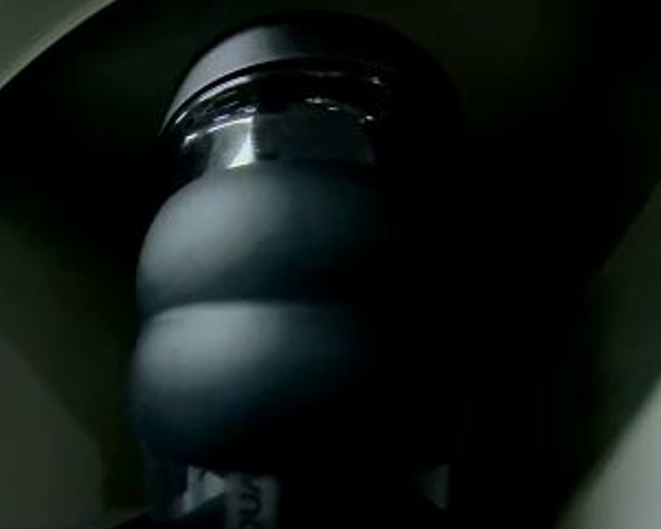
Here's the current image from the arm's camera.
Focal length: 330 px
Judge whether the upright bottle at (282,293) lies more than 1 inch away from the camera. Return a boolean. True
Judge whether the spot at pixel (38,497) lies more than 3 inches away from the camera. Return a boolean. True
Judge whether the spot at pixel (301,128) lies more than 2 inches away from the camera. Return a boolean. True
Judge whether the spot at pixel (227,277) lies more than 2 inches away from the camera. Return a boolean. True
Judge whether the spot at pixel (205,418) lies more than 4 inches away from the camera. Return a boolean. False
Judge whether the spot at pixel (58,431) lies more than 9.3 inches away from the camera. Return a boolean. False
